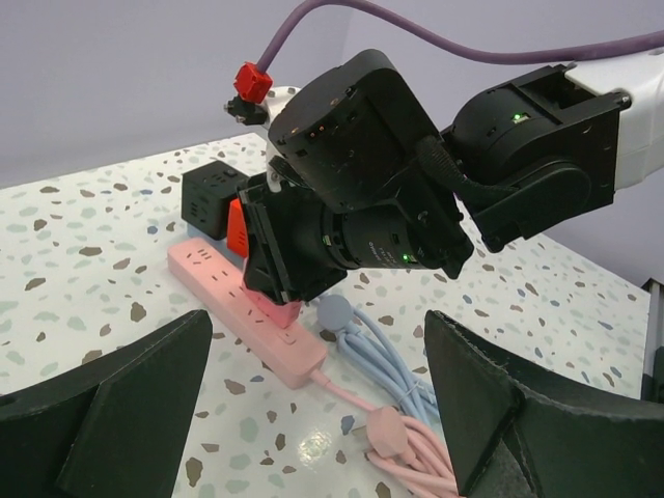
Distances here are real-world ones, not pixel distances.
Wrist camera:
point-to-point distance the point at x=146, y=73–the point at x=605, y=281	0.78 m.
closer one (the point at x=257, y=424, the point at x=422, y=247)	The point at x=422, y=247.
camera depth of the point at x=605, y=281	0.66 m.
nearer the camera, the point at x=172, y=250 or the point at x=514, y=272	The point at x=172, y=250.
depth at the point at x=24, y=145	0.49 m.
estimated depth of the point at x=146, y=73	0.56 m.
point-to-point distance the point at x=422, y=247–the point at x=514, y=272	0.45 m.
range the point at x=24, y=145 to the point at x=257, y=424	0.45 m.
